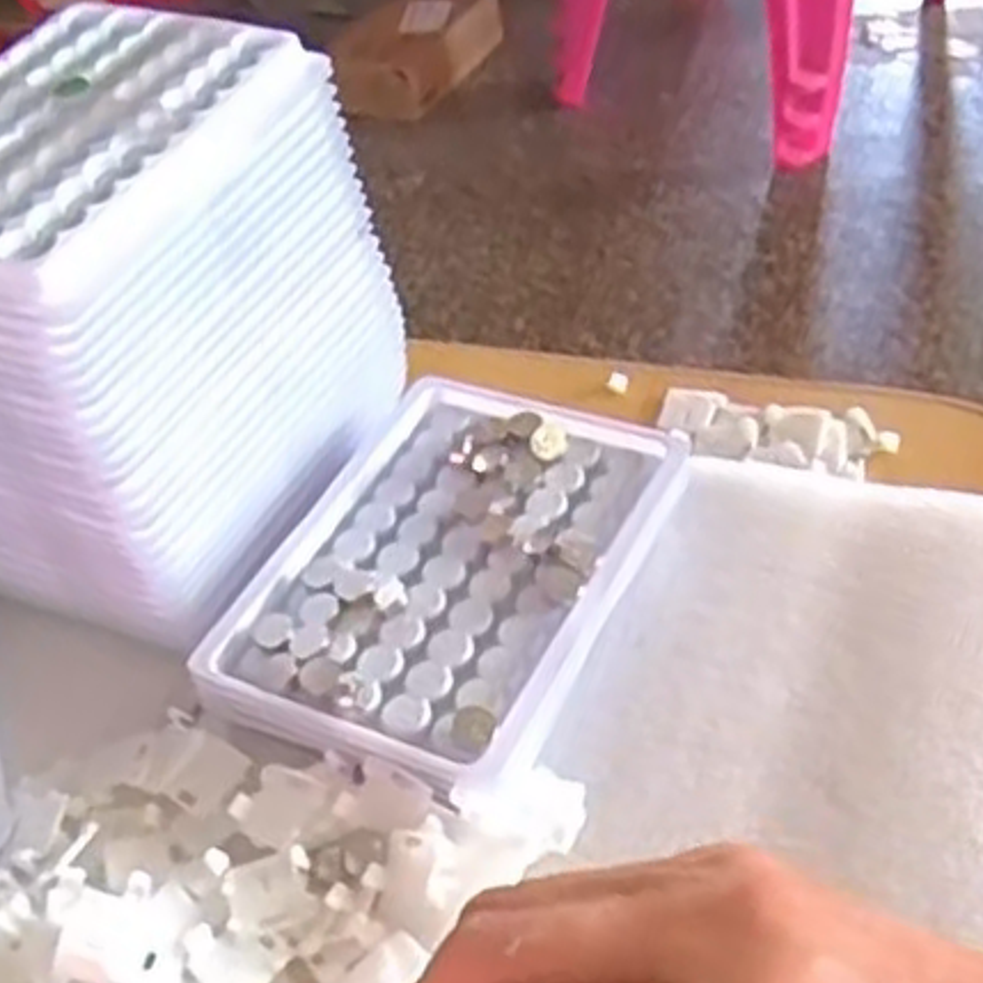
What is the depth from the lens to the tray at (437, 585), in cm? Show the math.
Opposite edges: (532, 402), (339, 753)
Actual size across the view ≈ 11.6 cm
Size in pixels = √((532 − 339)² + (753 − 402)²) = 401 px
Focal length ≈ 1370 px
Distance = focal length × actual size ÷ size in pixels = 1370 × 11.6 ÷ 401 = 39.6 cm
